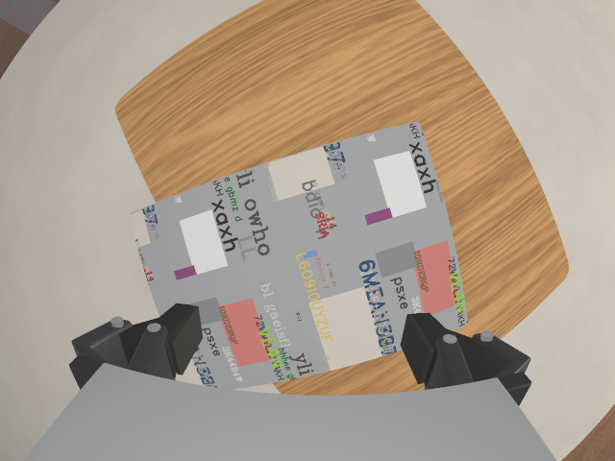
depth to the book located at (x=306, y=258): 17.0 centimetres
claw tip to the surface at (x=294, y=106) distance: 15.0 centimetres
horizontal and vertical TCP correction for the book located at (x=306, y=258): 0.1 centimetres right / 0.3 centimetres up
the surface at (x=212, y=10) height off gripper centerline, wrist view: 19.9 centimetres up
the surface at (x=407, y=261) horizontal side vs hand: right
